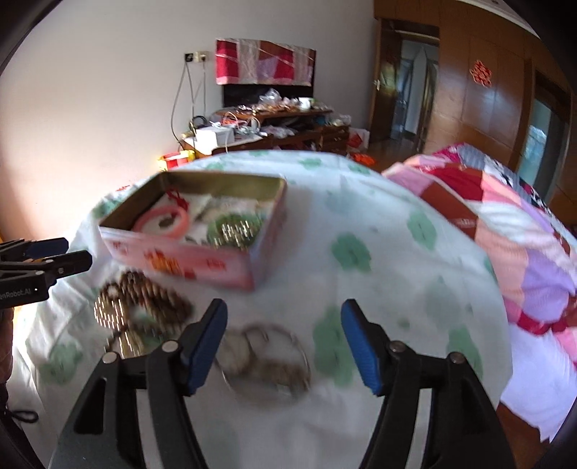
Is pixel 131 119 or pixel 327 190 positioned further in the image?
pixel 131 119

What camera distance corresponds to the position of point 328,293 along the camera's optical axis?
0.191 metres

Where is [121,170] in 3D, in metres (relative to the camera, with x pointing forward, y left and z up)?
(1.144, 1.086, 0.511)

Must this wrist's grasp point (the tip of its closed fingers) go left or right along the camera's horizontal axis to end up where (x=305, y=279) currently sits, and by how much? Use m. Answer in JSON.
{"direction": "right", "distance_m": 0.021}

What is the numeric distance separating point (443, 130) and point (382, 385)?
312.3 centimetres

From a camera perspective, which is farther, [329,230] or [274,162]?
[274,162]

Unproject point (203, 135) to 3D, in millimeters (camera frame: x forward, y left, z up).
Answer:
(1105, 449, 633)

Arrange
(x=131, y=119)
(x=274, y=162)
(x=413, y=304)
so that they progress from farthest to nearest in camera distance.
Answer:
(x=131, y=119) > (x=274, y=162) > (x=413, y=304)

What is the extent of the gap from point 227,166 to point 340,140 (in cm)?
179.7

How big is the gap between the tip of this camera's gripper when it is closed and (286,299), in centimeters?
5.8

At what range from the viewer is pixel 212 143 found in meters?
1.080

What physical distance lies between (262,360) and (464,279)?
0.758ft

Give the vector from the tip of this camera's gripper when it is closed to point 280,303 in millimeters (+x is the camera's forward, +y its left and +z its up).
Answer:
(55, 2, -13)

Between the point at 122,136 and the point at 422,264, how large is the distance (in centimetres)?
161.3

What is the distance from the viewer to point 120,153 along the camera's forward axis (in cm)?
107.8

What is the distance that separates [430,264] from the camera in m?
0.209

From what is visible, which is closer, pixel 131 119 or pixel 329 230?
pixel 329 230

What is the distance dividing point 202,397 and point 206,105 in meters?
1.676

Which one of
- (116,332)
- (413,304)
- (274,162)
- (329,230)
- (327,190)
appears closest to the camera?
(116,332)

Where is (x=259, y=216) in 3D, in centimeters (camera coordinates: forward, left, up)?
(27.6, 2.8, 3.7)

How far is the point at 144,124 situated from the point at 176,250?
1.454 metres

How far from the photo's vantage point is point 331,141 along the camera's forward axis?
5.831ft

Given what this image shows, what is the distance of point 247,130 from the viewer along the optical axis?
48.86 inches

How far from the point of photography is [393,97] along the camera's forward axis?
268.4cm

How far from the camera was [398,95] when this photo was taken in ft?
9.108

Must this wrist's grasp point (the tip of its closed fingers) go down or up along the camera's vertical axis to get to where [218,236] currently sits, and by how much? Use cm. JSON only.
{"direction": "up", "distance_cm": 4.6}

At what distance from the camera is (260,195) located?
0.295 meters
